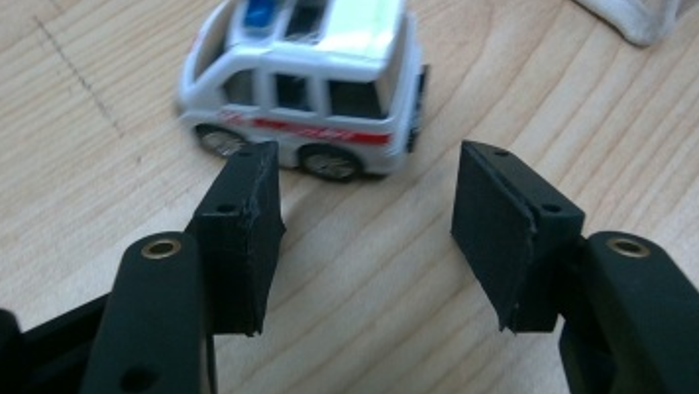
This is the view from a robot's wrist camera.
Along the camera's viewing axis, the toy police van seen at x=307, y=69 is 92 millimeters out.
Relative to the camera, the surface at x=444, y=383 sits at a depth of 94 millimeters.
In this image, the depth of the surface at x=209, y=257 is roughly 72 millimeters.
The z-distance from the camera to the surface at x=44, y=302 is 103 millimeters.
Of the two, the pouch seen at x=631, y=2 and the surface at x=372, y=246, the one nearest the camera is the surface at x=372, y=246.
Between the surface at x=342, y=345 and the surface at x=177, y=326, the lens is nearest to the surface at x=177, y=326.
